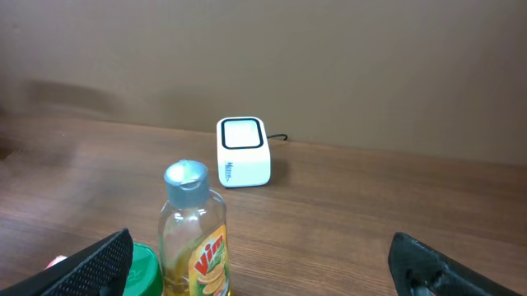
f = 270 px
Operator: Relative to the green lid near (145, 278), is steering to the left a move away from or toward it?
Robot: toward
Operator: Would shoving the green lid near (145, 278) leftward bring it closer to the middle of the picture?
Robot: no
